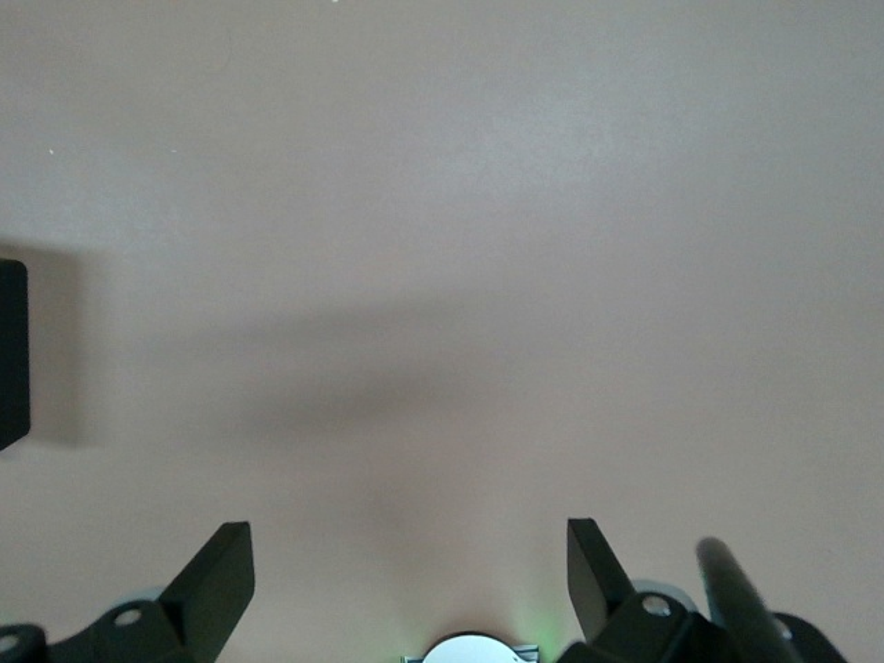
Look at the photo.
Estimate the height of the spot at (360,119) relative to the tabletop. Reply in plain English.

The spot at (360,119) is 0 millimetres above the tabletop.

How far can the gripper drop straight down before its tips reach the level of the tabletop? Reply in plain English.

To bring its tips level with the tabletop, the hand must descend 469 millimetres.

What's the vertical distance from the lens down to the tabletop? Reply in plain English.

The lens's height over the tabletop is 616 millimetres.

